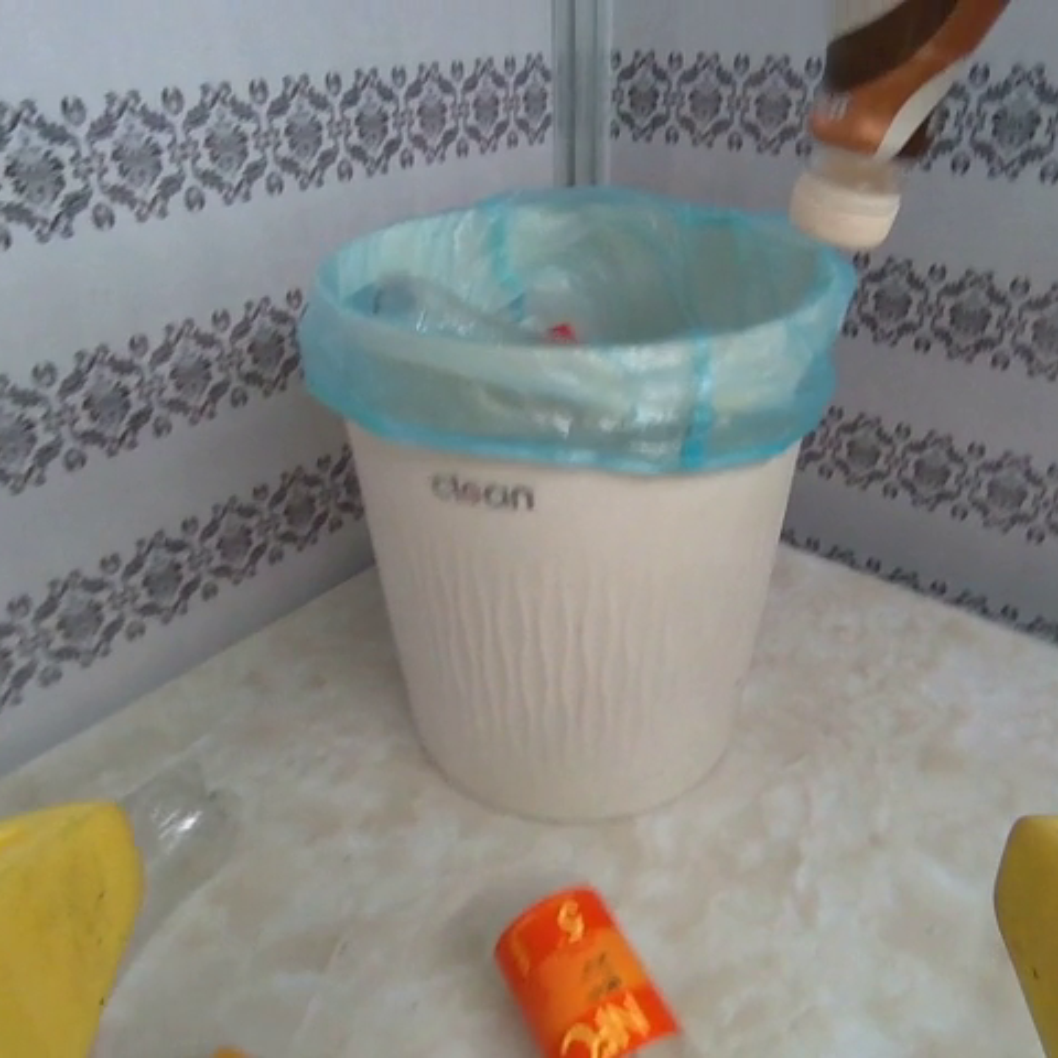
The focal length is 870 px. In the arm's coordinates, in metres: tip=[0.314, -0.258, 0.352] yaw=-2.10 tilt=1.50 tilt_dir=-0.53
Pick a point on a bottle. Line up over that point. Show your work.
Bottle: at (895, 54)
Spot straight below the gripper: below the picture
Error right in the picture ≈ 0.091 m
Error up in the picture ≈ 0.209 m
Picture right, in the arm's axes = (cos(yaw), sin(yaw)) = (cos(-2.10), sin(-2.10)) = (-0.505, -0.863)
Picture up, in the arm's axes = (-sin(yaw), cos(yaw)) = (0.863, -0.505)
Move = error right × picture right + error up × picture up = 0.091 × (-0.505, -0.863) + 0.209 × (0.863, -0.505) = (0.134, -0.184) m
New position = tip + move = (0.314, -0.258) + (0.134, -0.184) = (0.448, -0.442) m
Length of the move = √(0.134² + (-0.184)²) = 0.228 m
Already lined up (within 0.02 m)? 0.228 ≥ 0.02, so no
